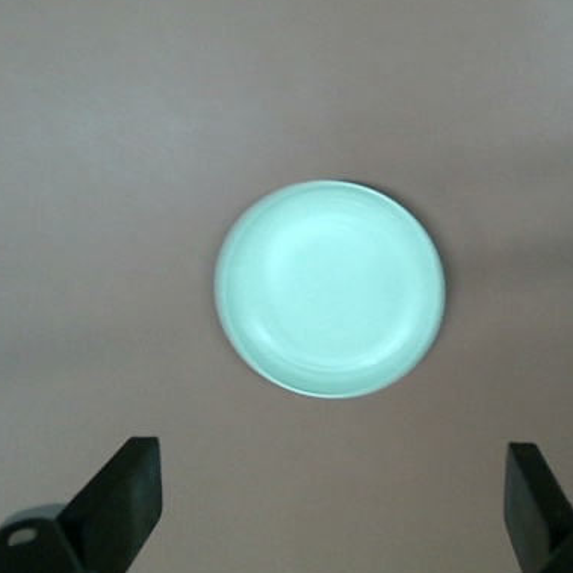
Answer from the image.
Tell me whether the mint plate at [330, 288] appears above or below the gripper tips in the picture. above
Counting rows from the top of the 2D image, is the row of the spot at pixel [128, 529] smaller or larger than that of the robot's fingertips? larger
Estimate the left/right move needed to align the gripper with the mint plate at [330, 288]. 2.9 centimeters left
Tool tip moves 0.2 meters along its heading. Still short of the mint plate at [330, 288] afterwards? yes
